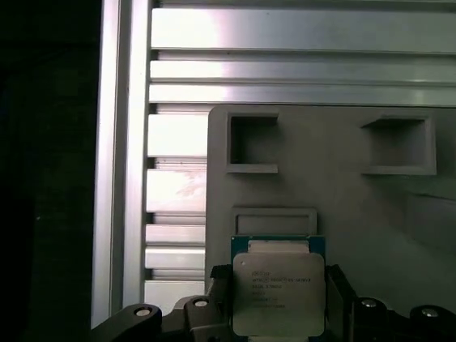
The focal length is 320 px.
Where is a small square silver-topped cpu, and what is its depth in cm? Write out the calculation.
Pixel: (279, 287)
Endpoints: (234, 294), (325, 294)
Size in pixels = 325 − 234 = 91 px
Actual size ≈ 4.2 cm
Depth = focal length × actual size / size in pixels = 320 × 4.2 / 91 = 14.8 cm
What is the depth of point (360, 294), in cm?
22.3
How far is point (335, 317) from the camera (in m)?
0.13
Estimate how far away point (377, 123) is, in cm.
21.1
